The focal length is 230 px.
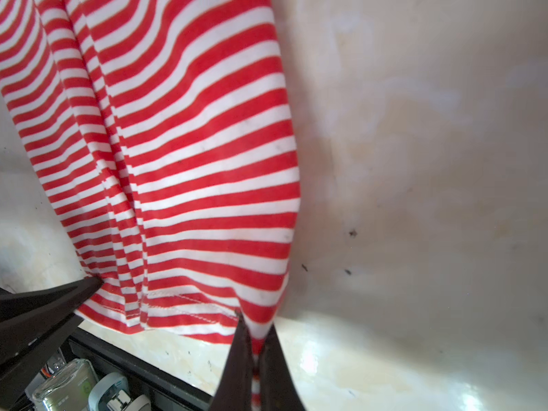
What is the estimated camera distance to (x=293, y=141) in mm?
81

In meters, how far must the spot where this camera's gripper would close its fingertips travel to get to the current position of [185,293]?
0.054

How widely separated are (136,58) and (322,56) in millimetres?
79

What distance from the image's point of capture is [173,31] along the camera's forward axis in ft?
0.260

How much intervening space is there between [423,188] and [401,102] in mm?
25

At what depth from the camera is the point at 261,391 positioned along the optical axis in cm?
6.9

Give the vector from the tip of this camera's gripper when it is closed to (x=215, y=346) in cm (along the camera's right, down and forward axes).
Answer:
(-2.8, 3.6, 5.0)

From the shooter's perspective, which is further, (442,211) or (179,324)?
(179,324)

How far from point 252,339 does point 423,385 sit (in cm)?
6.9

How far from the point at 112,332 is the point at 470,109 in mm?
285

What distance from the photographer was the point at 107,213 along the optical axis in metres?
0.141

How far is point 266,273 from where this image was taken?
93 mm

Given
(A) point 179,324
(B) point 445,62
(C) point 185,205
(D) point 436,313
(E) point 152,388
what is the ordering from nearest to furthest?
1. (B) point 445,62
2. (D) point 436,313
3. (C) point 185,205
4. (A) point 179,324
5. (E) point 152,388

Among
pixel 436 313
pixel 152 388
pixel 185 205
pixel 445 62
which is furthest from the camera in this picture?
pixel 152 388

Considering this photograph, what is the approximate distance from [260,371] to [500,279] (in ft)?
0.250

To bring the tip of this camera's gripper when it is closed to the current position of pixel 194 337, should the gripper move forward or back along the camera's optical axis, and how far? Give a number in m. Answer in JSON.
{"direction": "forward", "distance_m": 0.041}

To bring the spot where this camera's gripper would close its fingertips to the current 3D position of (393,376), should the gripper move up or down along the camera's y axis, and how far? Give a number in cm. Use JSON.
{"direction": "down", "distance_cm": 1.8}

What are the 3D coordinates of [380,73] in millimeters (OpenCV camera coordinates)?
(31, -37, 69)

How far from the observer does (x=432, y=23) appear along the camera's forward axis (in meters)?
0.062

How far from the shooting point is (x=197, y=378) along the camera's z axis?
0.548ft

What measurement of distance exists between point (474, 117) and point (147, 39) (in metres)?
0.115

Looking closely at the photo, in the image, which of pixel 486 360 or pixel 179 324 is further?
pixel 179 324

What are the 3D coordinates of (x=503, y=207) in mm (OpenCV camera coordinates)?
(63, 0, 69)

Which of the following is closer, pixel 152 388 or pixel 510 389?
pixel 510 389

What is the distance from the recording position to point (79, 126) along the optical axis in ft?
0.377

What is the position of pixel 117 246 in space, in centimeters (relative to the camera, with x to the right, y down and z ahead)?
(-10.3, 2.5, 14.4)

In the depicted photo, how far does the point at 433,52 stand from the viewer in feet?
0.209
